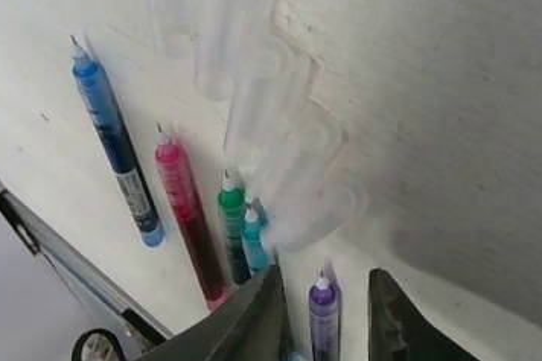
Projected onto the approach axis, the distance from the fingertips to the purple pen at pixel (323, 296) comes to 1.9 cm.
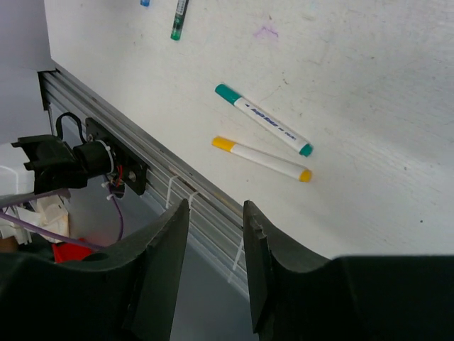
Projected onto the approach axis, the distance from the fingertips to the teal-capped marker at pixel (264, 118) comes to 13.3 cm.
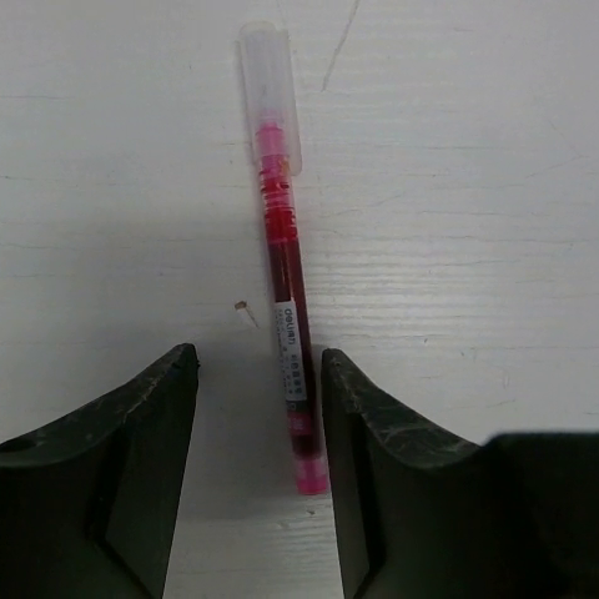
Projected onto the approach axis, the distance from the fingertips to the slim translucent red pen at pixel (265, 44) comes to 7.5 cm.
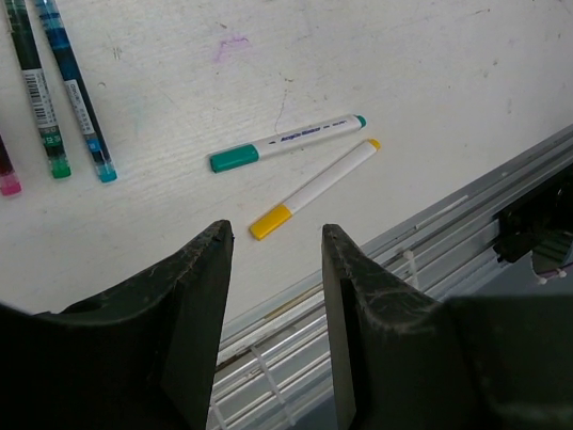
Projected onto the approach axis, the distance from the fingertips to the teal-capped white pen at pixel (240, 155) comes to 11.0 cm.
